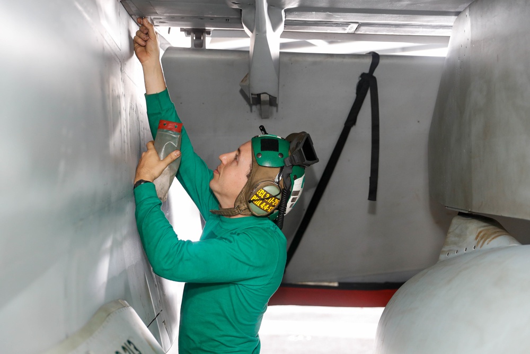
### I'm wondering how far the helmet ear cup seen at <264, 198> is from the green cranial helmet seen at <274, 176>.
That's roughly 8.1 cm.

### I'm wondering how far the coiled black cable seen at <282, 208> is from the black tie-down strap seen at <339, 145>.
That's roughly 65.6 cm.

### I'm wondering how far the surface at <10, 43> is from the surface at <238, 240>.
That's roughly 75.4 cm.

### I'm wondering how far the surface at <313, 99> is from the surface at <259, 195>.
That's roughly 73.1 cm.

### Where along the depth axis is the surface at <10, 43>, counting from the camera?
120.0 cm.

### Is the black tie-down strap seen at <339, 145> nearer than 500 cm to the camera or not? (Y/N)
Y.

